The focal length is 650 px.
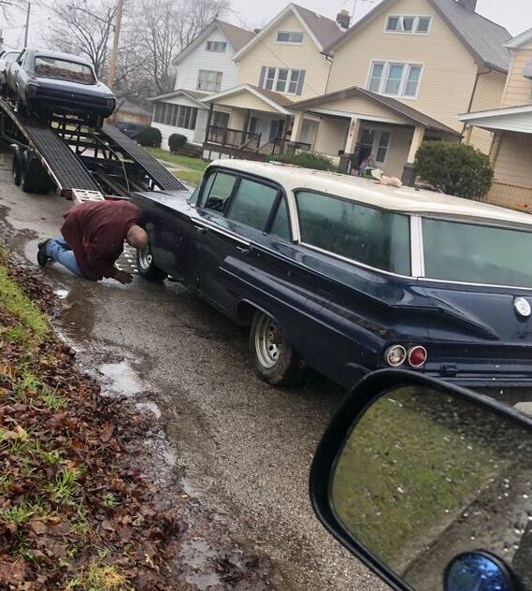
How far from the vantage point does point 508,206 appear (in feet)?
74.9

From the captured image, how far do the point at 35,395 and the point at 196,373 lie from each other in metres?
1.65

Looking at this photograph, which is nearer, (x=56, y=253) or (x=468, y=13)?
(x=56, y=253)

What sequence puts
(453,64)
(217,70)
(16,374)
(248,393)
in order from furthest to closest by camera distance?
(217,70)
(453,64)
(248,393)
(16,374)

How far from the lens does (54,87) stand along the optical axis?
13218 millimetres

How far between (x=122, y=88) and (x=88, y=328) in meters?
70.9

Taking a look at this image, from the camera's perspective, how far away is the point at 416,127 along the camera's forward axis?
27439 mm

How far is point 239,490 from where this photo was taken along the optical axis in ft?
13.1

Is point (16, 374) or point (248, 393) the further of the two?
point (248, 393)

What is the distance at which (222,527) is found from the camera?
11.8 ft

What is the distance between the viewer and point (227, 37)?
43.4 m

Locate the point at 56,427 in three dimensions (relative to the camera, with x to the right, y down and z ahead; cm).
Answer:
(-127, 80, 393)

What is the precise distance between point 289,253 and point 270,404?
1231mm

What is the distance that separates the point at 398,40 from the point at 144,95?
1851 inches

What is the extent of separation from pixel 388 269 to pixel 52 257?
4656 mm

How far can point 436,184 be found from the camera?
21.9m

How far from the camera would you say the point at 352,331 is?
434 cm

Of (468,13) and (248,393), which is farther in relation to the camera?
(468,13)

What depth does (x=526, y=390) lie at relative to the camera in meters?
4.66

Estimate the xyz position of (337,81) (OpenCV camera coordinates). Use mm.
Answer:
(3656, -11008, 33684)

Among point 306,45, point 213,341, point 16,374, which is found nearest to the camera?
point 16,374

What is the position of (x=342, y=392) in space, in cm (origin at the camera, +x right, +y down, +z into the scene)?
(69, 87, 590)

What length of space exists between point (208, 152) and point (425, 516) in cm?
3854
